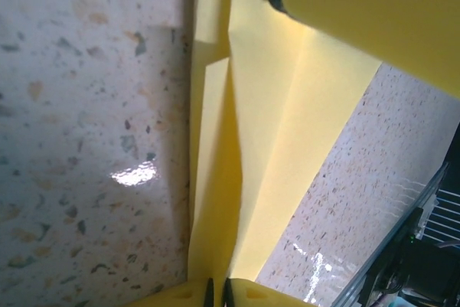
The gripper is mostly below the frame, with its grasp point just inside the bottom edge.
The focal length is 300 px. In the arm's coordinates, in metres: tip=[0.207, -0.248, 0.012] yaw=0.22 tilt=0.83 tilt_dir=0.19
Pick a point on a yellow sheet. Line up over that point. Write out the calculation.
Yellow sheet: pixel (278, 87)
Where the gripper would land: (219, 292)
Error right in the image ≈ 0.024 m
Error up in the image ≈ 0.059 m
Image right, in the arm's axes = (cos(yaw), sin(yaw)) = (cos(0.22), sin(0.22)) = (0.976, 0.218)
Image up, in the arm's axes = (-sin(yaw), cos(yaw)) = (-0.218, 0.976)
Move = error right × image right + error up × image up = 0.024 × (0.976, 0.218) + 0.059 × (-0.218, 0.976) = (0.011, 0.063) m
Goal = tip + move = (0.207, -0.248) + (0.011, 0.063) = (0.218, -0.185) m
Length of the move = √(0.011² + 0.063²) = 0.064 m
Lined up already (within 0.02 m)? 0.064 ≥ 0.02, so no
